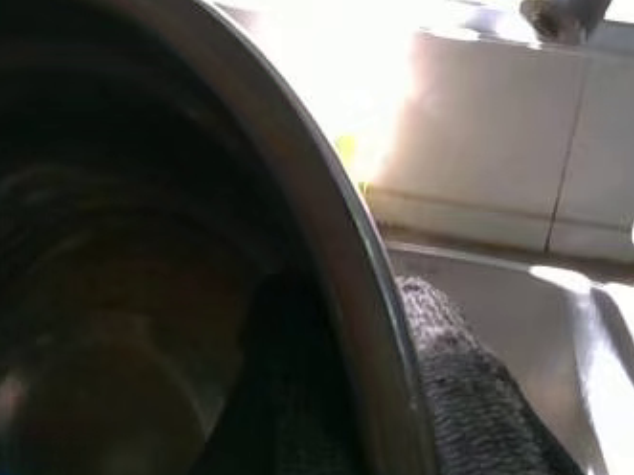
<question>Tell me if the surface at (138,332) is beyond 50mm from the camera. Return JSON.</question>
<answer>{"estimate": true}</answer>
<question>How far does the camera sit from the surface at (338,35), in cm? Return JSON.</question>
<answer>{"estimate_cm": 76.0}</answer>
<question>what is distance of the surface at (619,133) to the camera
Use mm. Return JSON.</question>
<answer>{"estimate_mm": 750}</answer>
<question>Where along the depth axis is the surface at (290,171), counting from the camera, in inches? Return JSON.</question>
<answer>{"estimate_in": 2.6}</answer>
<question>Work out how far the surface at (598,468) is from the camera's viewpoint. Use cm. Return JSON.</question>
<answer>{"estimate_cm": 69.0}</answer>
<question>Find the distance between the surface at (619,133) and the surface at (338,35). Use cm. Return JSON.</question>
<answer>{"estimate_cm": 28.4}</answer>
